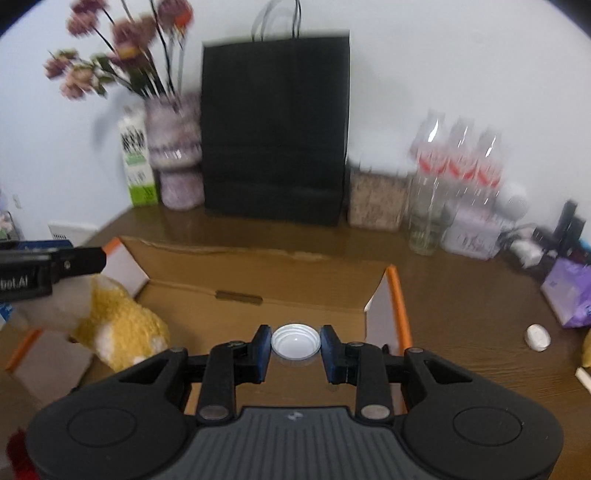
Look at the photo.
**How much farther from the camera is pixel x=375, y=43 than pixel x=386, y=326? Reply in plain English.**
5.0 in behind.

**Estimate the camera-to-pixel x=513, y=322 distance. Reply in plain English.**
11.1 in or so.

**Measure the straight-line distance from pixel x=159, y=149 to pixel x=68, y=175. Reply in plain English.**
I'd say 23.5 in.

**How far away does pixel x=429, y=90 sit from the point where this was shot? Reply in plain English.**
The camera is 15.1 in from pixel x=429, y=90.

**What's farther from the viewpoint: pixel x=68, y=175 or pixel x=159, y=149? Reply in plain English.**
Pixel x=68, y=175 is more distant.

